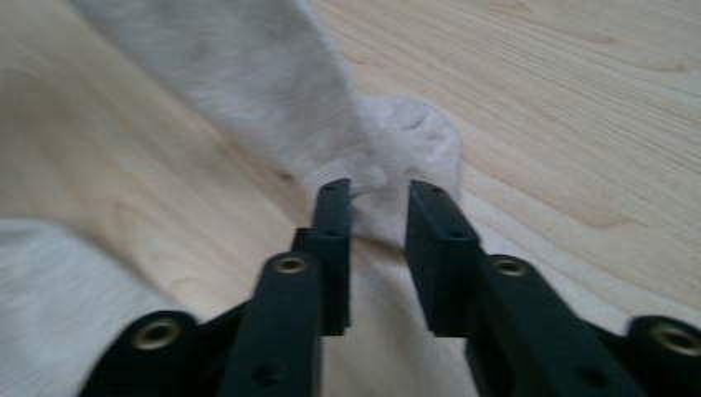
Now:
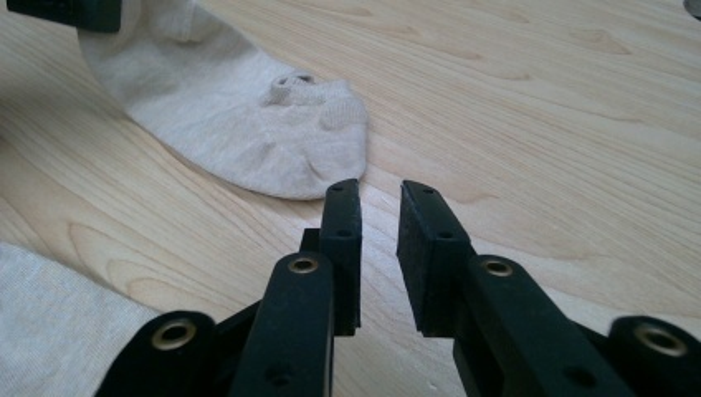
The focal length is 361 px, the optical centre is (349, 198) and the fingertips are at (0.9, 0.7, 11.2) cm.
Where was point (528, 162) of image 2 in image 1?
[686, 181]
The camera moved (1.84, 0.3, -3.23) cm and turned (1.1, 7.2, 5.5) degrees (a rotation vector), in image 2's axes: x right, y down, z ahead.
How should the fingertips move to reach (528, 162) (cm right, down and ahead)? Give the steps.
In image 1: (686, 181)
Lens distortion: small
With the camera's turn undone = (686, 181) rotated by (-1.1, -7.2, -5.5) degrees = (607, 162)
Parallax in x = 607 - 528 = 79 px
Pixels from centre = 607 - 349 = 258 px
Depth = (focal length × move right - pixels from centre × move ahead) / parallax = (361 × 1.84 - 258 × (-3.23)) / 79 = (664.24 - (-833.34)) / 79 = 1497.58 / 79 = 19.0 cm
Right of the camera = (x - centre x) × depth / focal length = (528 - 349) × 19.0 / 361 = 9.4 cm
Down from the camera = (y - centre y) × depth / focal length = (162 - 198) × 19.0 / 361 = -1.9 cm
Offset = (right, down, depth) - fingertips = (9.4, -1.9, 19.0) - (0.9, 0.7, 11.2) = (8.5, -2.6, 7.8) cm
Between the fingers? no
